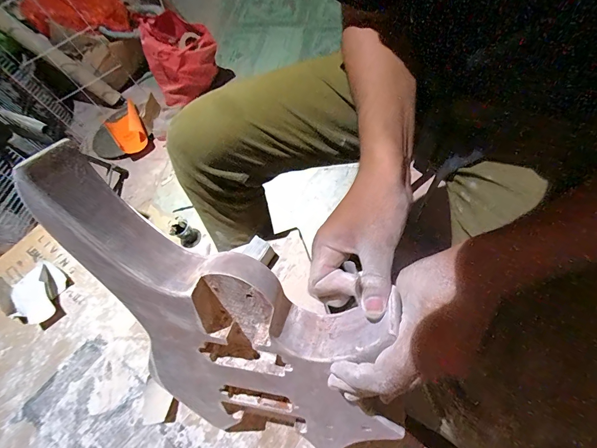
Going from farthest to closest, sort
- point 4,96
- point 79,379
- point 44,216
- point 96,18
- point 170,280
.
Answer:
point 96,18 > point 4,96 > point 79,379 > point 170,280 > point 44,216

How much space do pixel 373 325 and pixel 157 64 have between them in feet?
4.30

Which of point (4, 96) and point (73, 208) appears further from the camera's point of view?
point (4, 96)

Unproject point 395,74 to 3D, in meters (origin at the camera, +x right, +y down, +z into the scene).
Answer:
(0.099, -0.151, 0.324)

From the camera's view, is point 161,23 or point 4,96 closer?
point 4,96

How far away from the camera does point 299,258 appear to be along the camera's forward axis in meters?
0.56

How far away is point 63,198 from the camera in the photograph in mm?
215

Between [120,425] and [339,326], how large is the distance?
15.76 inches

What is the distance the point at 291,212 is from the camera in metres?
1.07

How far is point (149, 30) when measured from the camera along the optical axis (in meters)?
1.16

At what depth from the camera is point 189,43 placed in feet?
4.03

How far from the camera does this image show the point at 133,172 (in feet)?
4.06

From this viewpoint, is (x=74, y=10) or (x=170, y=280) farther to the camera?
(x=74, y=10)

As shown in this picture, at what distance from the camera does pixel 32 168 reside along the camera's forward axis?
0.20 metres

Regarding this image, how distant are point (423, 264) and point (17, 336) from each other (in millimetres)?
651

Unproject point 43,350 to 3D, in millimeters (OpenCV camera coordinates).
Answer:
(-404, 200, 540)

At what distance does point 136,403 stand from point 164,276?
0.35m

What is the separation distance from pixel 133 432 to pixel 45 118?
1180 millimetres

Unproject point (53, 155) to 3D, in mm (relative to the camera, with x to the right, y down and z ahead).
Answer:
(-154, -43, 212)

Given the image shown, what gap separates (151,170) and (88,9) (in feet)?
2.19

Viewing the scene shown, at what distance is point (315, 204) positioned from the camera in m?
1.07

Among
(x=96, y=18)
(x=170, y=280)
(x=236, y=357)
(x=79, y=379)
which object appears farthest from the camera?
(x=96, y=18)

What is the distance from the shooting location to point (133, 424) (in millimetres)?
477
